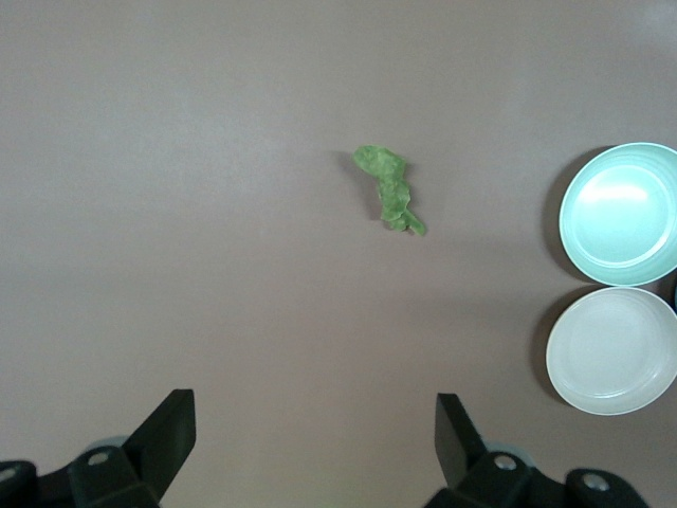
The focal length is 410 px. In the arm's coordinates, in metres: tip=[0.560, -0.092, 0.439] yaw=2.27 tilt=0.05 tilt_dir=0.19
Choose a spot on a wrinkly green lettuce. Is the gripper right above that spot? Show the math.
Wrinkly green lettuce: pixel (377, 161)
Spot straight below the gripper: (341, 262)
Offset right in the image ≈ 0.048 m
Offset up in the image ≈ 0.138 m
Image right, in the arm's axes = (cos(yaw), sin(yaw)) = (cos(2.27), sin(2.27)) = (-0.644, 0.765)
Image up, in the arm's axes = (-sin(yaw), cos(yaw)) = (-0.765, -0.644)
Move = offset right * image right + offset up * image up = 0.048 * (-0.644, 0.765) + 0.138 * (-0.765, -0.644) = (-0.136, -0.052) m
New position = tip + move = (0.560, -0.092) + (-0.136, -0.052) = (0.424, -0.144) m
Distance to move = sqrt((-0.136)^2 + (-0.052)^2) = 0.146 m
Lined up (within 0.02 m)? 0.146 >= 0.02, so no
